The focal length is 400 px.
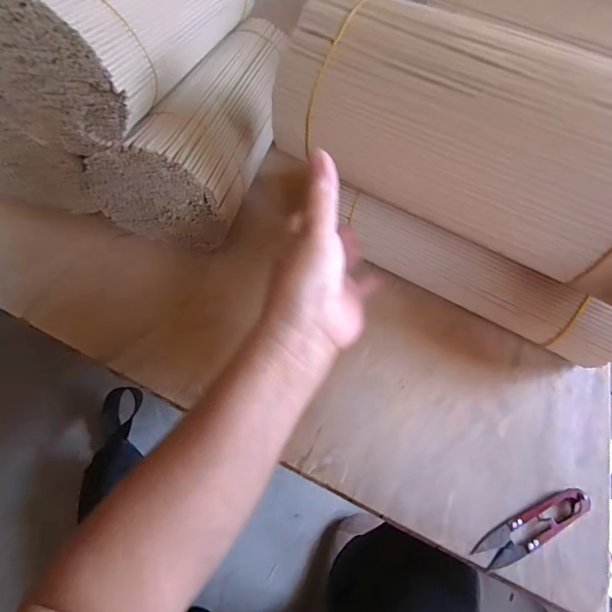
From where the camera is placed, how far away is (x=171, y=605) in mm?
216

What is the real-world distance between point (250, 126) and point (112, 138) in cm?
14.8

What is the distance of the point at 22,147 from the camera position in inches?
15.48

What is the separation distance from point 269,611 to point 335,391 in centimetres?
51.8

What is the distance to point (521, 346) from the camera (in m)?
0.41

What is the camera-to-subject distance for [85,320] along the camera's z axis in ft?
1.37

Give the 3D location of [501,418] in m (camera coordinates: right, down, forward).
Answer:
(0.179, 0.104, 0.367)

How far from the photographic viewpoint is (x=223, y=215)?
0.40 m

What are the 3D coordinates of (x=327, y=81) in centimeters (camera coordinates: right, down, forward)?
(1.6, -16.5, 29.5)

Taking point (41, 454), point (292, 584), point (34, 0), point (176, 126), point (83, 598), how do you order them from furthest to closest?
point (41, 454)
point (292, 584)
point (176, 126)
point (34, 0)
point (83, 598)

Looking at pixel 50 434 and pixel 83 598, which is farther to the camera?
pixel 50 434

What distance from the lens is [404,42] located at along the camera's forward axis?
27.9cm

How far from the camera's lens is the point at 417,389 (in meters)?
0.37

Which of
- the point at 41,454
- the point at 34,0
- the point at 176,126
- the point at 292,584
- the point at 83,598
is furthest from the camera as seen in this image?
the point at 41,454

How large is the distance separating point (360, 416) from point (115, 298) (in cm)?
29.8

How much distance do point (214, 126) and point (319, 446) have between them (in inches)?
12.66

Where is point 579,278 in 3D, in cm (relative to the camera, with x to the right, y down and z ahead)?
(19.6, -1.9, 28.7)

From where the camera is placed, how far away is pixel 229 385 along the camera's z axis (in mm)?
239

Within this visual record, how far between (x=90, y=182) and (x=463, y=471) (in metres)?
0.44

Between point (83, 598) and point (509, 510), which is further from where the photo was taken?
point (509, 510)

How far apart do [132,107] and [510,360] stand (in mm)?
422

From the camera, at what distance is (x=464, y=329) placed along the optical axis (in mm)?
419

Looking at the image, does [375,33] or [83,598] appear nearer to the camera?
[83,598]
